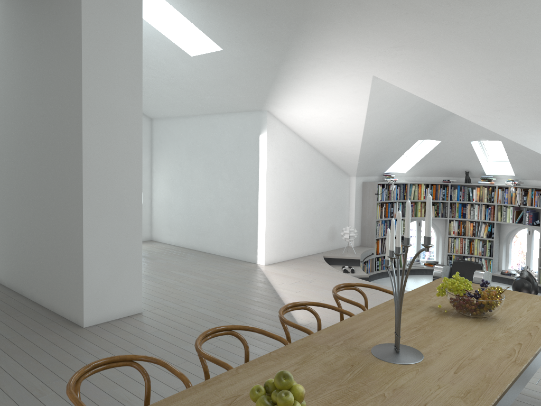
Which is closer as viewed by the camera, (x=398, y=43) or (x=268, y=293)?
(x=398, y=43)

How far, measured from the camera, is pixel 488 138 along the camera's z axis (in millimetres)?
9002

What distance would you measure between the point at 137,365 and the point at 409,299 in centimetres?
195

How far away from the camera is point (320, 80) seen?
20.7ft

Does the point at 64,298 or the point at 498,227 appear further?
the point at 498,227

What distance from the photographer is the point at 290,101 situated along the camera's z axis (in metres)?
7.22

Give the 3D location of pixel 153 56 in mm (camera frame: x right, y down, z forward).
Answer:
(-1780, -2009, 7124)

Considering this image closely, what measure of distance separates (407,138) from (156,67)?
15.4ft

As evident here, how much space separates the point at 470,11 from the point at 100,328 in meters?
4.80

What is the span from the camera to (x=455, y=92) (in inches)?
223

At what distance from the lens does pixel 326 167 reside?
30.0 ft

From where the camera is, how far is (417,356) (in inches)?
94.3

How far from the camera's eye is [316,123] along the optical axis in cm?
774

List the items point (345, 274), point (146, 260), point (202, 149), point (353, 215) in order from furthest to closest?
point (353, 215), point (202, 149), point (146, 260), point (345, 274)

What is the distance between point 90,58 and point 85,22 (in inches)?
13.9

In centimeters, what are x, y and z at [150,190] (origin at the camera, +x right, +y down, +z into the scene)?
(-259, 2, 1010)

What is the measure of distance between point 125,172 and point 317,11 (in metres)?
2.71

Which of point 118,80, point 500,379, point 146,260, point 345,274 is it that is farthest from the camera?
point 146,260

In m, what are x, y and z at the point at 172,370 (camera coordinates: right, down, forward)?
(-0.51, 0.94, 2.42)

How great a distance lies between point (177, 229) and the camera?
31.4 ft

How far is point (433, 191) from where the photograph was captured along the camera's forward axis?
10.3 metres

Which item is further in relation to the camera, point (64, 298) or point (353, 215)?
point (353, 215)

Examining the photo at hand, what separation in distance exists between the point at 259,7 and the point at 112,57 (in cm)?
168
